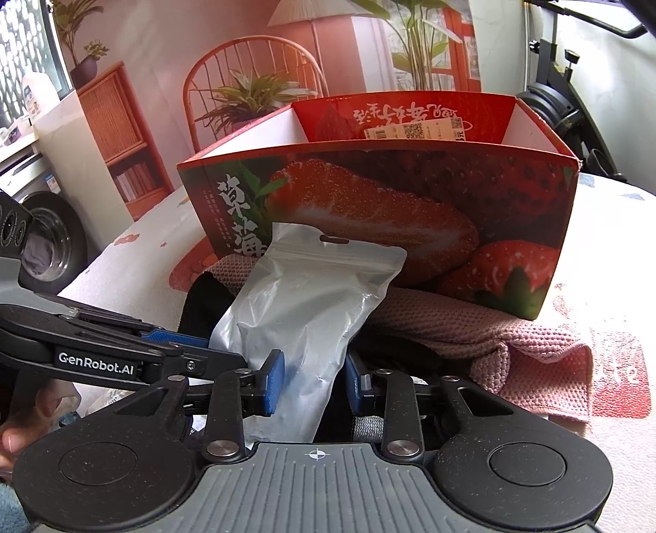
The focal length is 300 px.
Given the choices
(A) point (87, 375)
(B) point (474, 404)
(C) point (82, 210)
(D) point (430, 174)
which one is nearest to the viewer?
(B) point (474, 404)

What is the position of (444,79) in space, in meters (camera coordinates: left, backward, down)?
(-0.395, -0.702, -0.623)

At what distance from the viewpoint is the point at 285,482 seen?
0.05m

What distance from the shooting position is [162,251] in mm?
407

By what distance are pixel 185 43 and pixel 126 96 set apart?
0.24 m

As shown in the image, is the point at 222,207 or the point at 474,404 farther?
the point at 222,207

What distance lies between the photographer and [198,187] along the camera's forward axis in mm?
250

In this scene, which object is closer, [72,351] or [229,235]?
[72,351]

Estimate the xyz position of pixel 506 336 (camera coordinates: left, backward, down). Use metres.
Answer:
(-0.113, -0.152, 0.029)

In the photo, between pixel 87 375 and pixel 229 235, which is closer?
pixel 87 375

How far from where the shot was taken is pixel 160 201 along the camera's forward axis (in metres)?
0.91

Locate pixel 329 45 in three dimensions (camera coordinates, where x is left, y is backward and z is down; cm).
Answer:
(-4.5, -64.8, -66.1)

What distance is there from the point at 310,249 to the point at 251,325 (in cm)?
6.8

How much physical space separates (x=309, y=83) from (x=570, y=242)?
0.77 m

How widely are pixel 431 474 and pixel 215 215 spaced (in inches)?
10.41

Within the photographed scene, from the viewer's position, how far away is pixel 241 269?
25.8 centimetres

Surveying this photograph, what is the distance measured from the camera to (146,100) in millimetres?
685

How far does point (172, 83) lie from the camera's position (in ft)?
2.19

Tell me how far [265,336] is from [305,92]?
815 mm

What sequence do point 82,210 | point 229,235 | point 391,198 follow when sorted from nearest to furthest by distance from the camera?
1. point 391,198
2. point 229,235
3. point 82,210

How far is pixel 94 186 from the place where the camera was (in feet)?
3.63

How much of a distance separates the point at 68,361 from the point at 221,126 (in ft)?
2.87

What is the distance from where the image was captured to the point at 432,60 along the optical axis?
2.185ft
